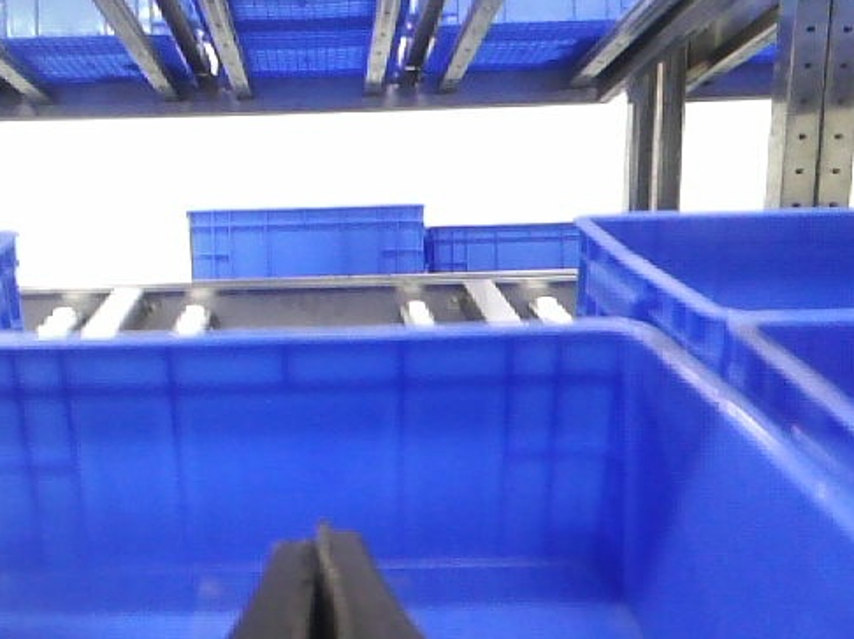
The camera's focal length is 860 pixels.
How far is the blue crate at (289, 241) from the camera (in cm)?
148.8
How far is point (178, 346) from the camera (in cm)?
50.6
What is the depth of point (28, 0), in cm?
166.4
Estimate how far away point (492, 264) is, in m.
1.764
